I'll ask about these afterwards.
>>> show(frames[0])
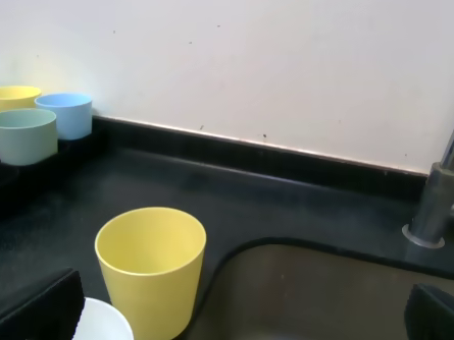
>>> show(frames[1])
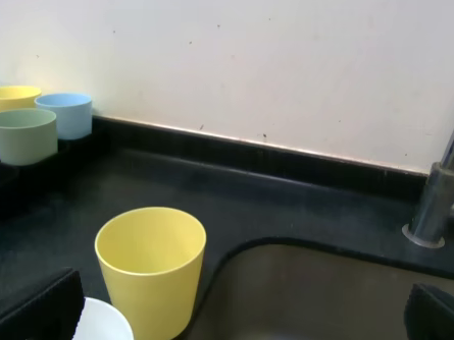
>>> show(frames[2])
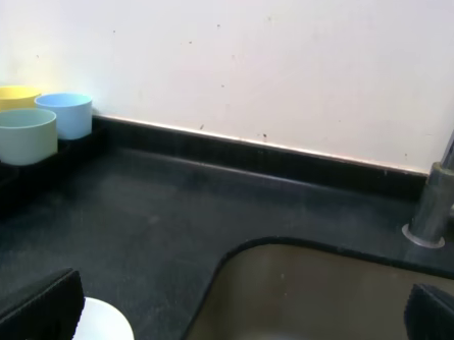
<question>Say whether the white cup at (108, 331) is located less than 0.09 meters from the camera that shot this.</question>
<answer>No</answer>
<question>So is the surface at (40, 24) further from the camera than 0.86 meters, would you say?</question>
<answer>No</answer>
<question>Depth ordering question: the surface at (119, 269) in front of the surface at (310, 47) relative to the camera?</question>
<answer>Yes</answer>
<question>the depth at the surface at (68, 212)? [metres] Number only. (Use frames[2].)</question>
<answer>0.394</answer>
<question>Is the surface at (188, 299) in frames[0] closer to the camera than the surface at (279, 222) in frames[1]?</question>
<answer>Yes</answer>
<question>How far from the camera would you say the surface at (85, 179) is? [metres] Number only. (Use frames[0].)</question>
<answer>0.464</answer>
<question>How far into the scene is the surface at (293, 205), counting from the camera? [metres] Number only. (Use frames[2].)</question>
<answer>0.435</answer>
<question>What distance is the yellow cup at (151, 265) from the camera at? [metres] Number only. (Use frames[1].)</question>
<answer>0.279</answer>
